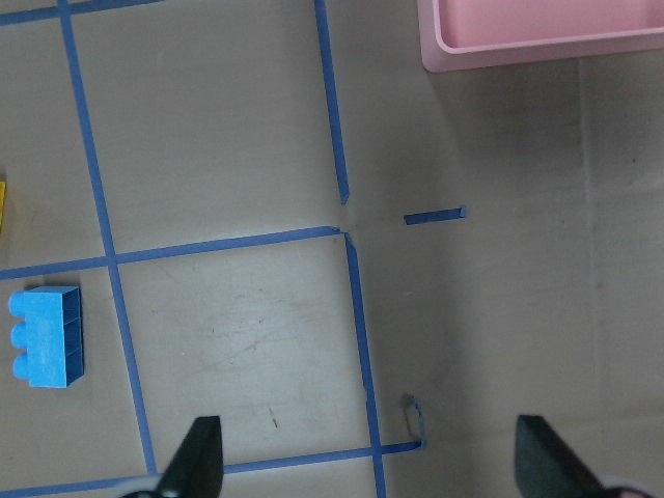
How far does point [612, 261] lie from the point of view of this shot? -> 48.3 cm or so.
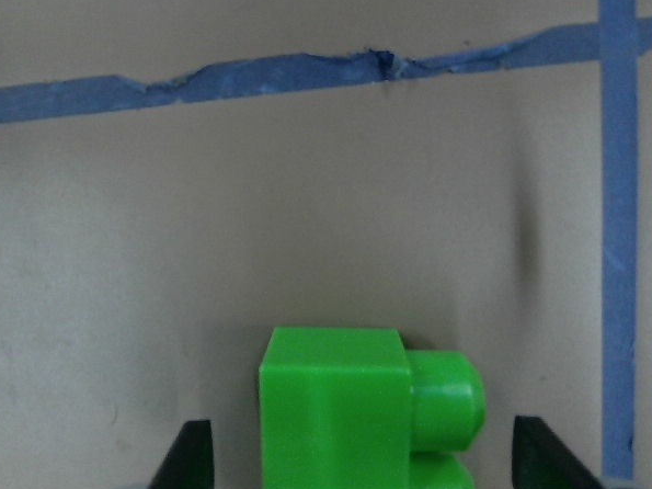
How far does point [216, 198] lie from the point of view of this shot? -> 15.1 cm or so.
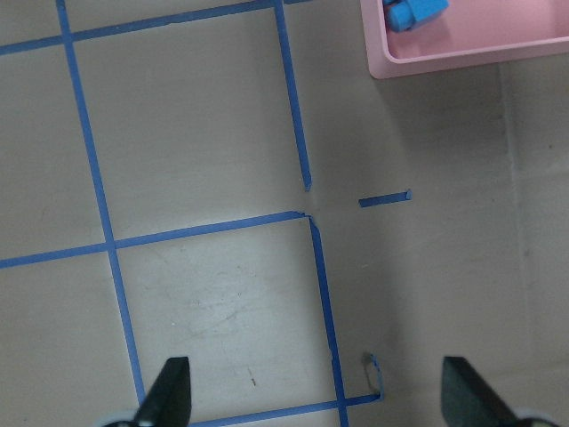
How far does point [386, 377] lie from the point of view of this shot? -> 50.1 cm or so.
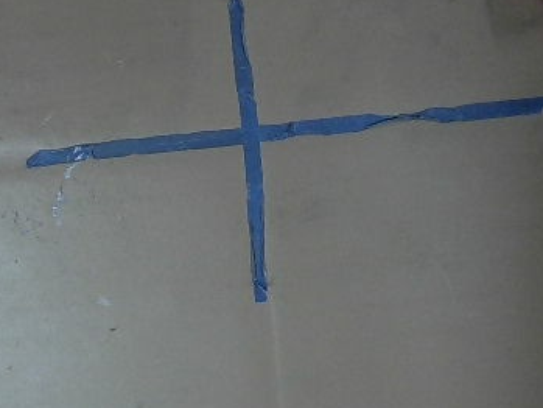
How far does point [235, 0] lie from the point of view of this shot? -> 41.9 cm or so.
